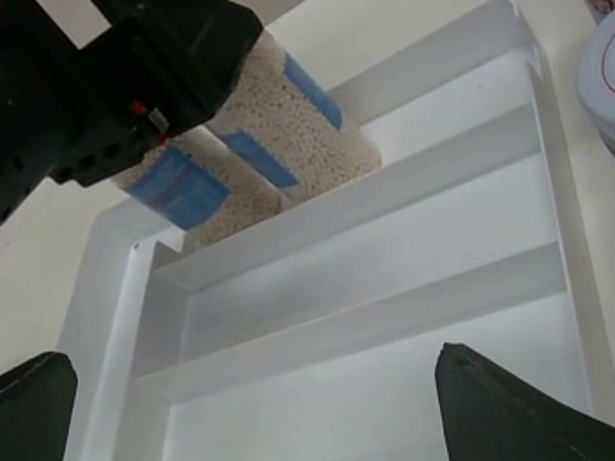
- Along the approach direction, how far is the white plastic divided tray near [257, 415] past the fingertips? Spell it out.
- One hundred five millimetres
